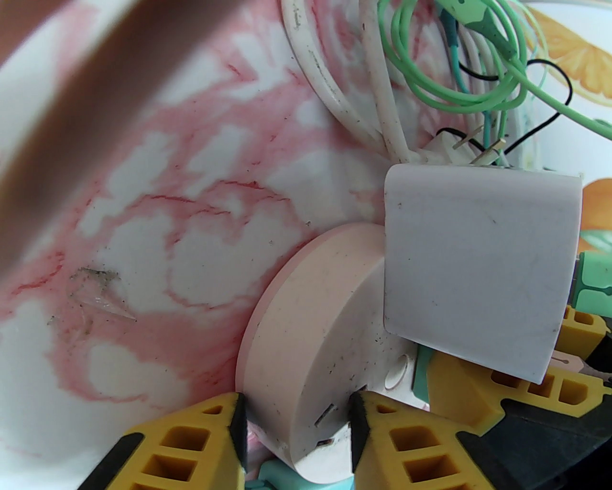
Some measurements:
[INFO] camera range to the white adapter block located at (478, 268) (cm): 6.5
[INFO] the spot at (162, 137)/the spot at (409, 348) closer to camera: spot at (162, 137)
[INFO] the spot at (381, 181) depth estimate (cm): 12.4
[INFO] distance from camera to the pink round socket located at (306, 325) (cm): 8.3
